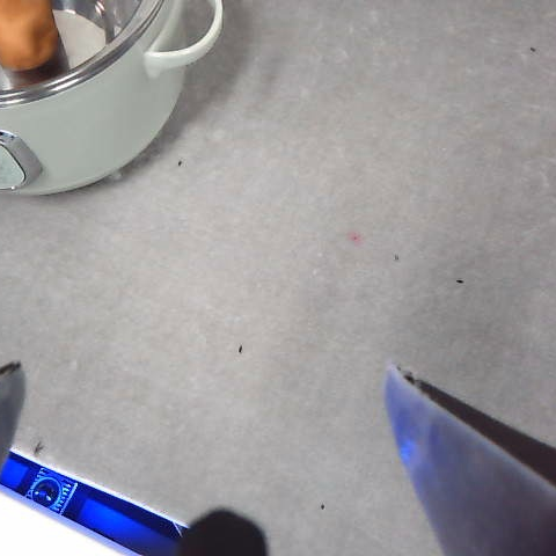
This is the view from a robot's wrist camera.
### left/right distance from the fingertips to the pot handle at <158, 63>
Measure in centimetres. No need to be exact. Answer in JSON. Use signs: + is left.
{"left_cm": 4}

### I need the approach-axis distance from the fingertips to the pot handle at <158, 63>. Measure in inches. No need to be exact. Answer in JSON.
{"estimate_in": 10}

